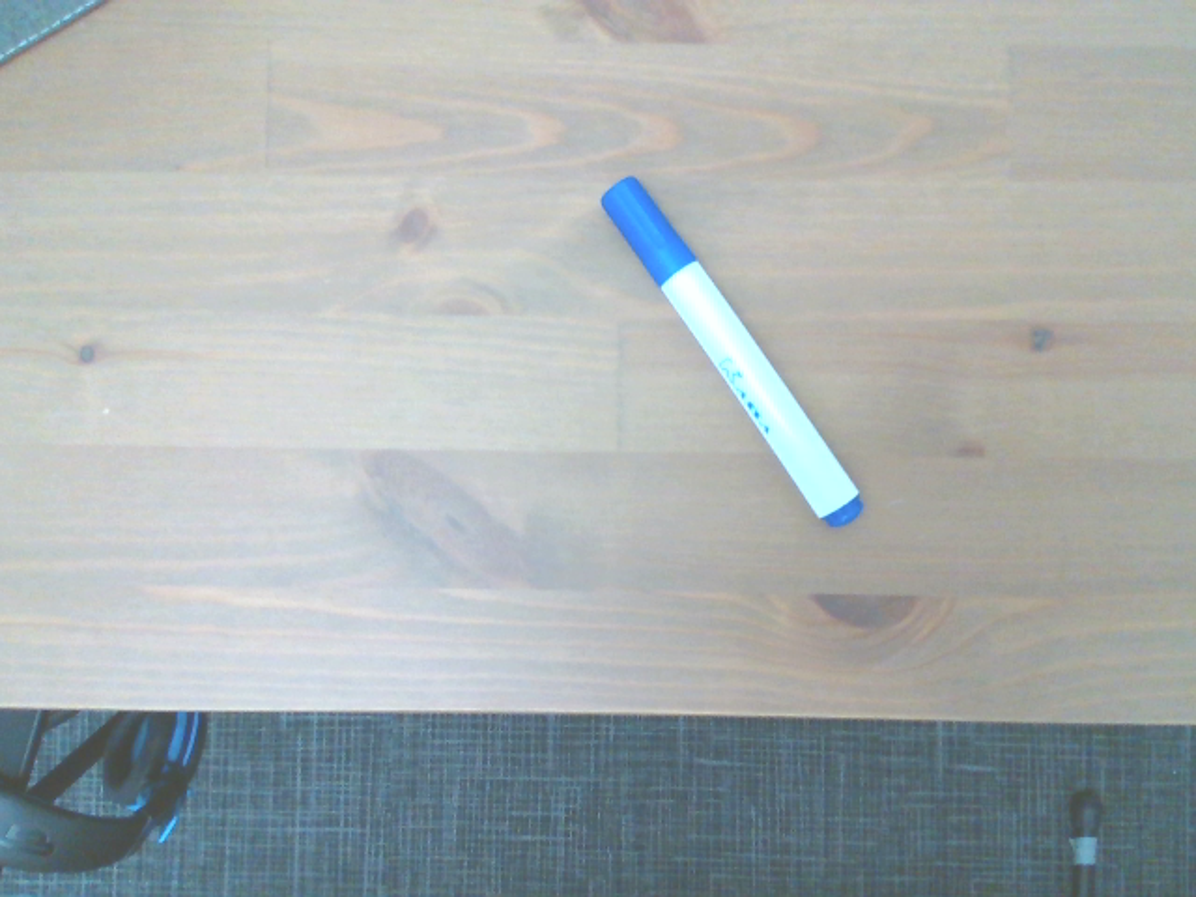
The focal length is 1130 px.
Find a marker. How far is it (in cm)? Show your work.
Pixel: (662, 251)
Opposite edges: (616, 183), (849, 520)
Span in pixels = sqrt((849 - 616)^2 + (520 - 183)^2) = 410 px
True span ≈ 13.1 cm
Depth = focal length * true span / span in pixels = 1130 * 13.1 / 410 = 36.1 cm
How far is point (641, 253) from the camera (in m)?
0.366
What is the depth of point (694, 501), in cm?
37.1
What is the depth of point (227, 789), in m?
1.024
